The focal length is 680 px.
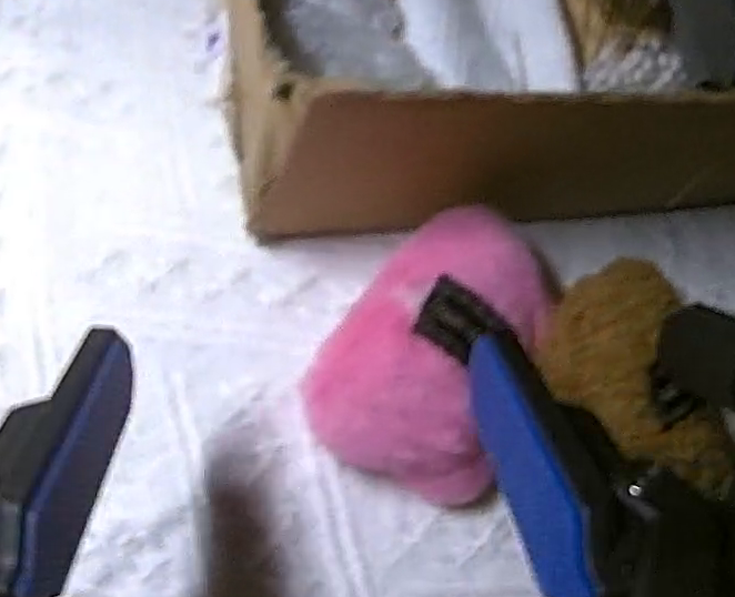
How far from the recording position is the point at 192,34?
0.734 feet

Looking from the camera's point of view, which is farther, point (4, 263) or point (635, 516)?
point (4, 263)

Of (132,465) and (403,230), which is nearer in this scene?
(132,465)

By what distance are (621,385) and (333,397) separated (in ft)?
0.212

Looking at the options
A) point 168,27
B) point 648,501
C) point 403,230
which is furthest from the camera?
point 168,27

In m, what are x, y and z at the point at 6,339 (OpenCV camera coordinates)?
(-0.092, 0.013, 0.158)

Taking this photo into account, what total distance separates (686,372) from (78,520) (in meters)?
0.120

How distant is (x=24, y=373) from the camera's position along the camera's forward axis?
0.155 m

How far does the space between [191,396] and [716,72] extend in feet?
0.617

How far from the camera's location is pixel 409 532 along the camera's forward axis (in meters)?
0.160

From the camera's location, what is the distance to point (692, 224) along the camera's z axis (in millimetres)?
229

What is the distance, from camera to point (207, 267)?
18.2cm

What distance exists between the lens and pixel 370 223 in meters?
0.191

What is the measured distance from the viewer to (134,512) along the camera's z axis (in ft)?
0.483

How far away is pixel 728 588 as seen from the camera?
74mm

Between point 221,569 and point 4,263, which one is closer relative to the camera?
point 221,569

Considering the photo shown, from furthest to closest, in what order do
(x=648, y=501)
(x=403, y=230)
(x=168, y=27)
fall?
(x=168, y=27)
(x=403, y=230)
(x=648, y=501)

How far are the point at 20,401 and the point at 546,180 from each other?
15.1 centimetres

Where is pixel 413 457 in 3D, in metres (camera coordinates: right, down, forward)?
(0.011, 0.036, 0.149)

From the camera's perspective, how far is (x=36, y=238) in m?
0.173

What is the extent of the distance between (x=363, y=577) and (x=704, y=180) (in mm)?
163

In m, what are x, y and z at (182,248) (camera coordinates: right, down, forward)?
(-0.051, -0.013, 0.184)

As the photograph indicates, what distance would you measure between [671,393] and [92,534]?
136mm
